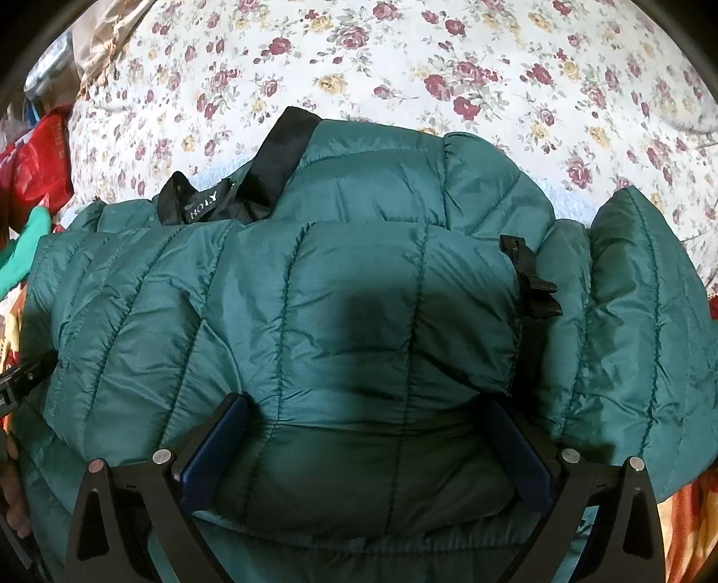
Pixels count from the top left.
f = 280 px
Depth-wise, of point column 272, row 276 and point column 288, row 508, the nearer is point column 288, row 508.
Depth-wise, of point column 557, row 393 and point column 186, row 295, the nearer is point column 557, row 393.
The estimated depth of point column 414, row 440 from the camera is 4 inches.
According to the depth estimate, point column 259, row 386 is 4 inches from the camera.
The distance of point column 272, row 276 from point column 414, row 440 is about 3 inches.
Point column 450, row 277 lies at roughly 4 inches from the camera.
